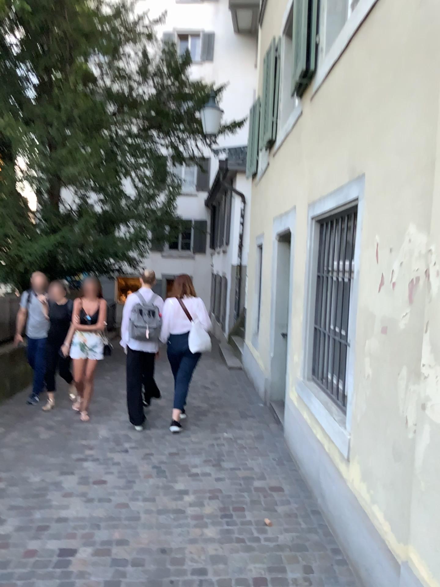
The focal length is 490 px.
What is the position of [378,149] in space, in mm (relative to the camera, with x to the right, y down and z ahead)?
(811, -704, 2477)

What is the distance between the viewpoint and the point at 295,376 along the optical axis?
4355 millimetres

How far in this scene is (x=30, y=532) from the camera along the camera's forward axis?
2861mm

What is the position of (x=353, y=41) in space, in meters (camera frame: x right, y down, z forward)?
(0.81, -1.49, 2.95)

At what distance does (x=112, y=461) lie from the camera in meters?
4.00

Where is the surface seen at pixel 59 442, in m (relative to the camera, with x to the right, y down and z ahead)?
(-1.46, 1.42, 4.44)

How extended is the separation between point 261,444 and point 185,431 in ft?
2.71

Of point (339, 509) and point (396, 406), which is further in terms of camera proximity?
point (339, 509)

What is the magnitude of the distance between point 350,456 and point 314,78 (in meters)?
2.75

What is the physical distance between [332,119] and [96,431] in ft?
11.7

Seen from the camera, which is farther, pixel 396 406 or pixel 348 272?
pixel 348 272

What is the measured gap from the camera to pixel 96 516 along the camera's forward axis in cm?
306

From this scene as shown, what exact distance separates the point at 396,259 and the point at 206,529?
1940 mm

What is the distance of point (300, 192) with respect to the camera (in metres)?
4.43

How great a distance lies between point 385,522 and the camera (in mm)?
2141

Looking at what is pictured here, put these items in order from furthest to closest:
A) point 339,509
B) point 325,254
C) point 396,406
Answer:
point 325,254 → point 339,509 → point 396,406

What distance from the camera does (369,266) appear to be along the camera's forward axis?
2.57 metres

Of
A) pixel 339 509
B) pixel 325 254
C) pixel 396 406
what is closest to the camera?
pixel 396 406

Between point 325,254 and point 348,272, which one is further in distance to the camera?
point 325,254

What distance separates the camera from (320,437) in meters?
3.34

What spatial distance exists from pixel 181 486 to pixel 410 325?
2.24 m

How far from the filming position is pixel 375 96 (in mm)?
2514

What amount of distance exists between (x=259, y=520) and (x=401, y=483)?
1.31 meters
